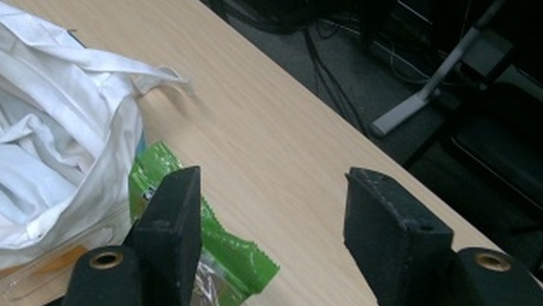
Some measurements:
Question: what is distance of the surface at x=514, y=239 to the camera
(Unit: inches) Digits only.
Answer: 53.1

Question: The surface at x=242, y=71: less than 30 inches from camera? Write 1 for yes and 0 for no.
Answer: 1

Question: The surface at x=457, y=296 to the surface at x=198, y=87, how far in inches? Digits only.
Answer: 18.3

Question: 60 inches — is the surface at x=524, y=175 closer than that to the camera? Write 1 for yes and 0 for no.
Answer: 1

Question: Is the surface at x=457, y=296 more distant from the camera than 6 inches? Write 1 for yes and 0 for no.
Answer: 0

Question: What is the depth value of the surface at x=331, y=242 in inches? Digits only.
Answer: 16.1

